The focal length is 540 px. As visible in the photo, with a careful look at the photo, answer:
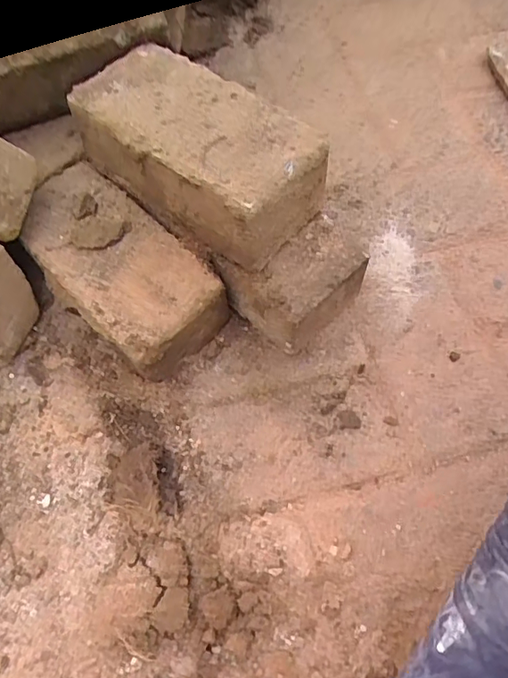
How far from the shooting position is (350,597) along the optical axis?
433 millimetres

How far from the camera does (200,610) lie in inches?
16.77

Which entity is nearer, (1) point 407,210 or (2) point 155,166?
(2) point 155,166

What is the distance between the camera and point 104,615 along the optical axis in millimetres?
416

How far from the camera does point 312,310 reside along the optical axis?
1.508 ft

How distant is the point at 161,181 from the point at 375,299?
24.3cm

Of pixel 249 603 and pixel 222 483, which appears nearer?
pixel 249 603

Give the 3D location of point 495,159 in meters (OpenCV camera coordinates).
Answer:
(0.282, -0.210, 0.625)

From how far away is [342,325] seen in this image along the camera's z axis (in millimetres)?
536

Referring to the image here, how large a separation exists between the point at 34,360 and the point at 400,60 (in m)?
0.554

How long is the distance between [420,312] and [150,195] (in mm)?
286

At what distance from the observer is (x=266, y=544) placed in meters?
0.450

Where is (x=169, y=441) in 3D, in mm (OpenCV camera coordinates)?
(-77, 93, 490)

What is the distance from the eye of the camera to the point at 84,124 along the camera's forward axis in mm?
471

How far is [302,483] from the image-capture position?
0.474 m

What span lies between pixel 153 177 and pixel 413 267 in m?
0.282

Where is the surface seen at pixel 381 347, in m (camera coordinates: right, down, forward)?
(0.125, 0.008, 0.525)

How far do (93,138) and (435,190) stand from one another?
14.58 inches

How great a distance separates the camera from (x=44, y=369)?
524 mm

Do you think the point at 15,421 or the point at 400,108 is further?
the point at 400,108

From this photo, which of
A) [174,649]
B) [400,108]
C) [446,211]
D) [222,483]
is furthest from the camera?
[400,108]

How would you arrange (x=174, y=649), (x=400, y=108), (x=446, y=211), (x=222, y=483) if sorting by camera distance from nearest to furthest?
(x=174, y=649), (x=222, y=483), (x=446, y=211), (x=400, y=108)
